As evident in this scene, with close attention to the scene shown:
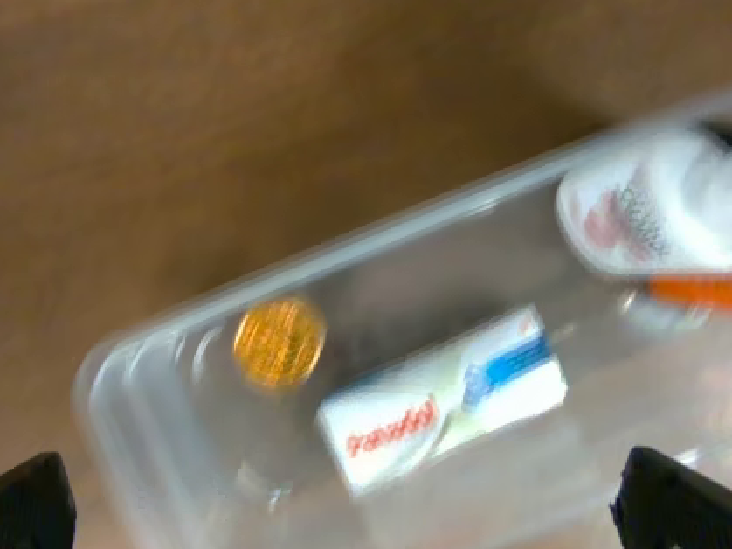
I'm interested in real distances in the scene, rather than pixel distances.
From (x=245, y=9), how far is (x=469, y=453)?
27.5cm

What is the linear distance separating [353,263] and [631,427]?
187 millimetres

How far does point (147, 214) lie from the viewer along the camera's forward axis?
30.4 centimetres

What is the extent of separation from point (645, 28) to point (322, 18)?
0.594 feet

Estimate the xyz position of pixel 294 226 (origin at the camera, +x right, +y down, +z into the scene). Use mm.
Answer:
(-39, -26, 311)

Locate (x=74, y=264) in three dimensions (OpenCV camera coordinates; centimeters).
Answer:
(-15.8, -0.5, 30.2)

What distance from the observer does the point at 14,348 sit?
30.1 cm

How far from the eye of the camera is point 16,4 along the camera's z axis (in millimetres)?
295

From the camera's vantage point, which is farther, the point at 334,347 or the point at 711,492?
the point at 334,347

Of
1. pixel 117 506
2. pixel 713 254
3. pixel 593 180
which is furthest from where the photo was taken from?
pixel 117 506

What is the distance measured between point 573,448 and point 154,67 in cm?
31.6

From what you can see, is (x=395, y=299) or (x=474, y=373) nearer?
(x=474, y=373)

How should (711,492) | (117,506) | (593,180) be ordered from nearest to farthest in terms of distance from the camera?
1. (711,492)
2. (593,180)
3. (117,506)

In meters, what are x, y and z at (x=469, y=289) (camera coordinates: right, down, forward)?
(0.057, 0.008, 0.319)

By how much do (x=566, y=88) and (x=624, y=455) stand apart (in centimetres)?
21.2

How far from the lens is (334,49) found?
1.014 feet

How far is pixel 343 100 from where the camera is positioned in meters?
0.310

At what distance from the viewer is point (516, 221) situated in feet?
1.048

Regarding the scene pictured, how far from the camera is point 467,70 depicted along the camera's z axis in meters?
0.315

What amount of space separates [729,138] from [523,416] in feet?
0.581

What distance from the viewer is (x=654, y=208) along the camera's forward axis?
236mm

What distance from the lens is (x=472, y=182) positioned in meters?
0.317
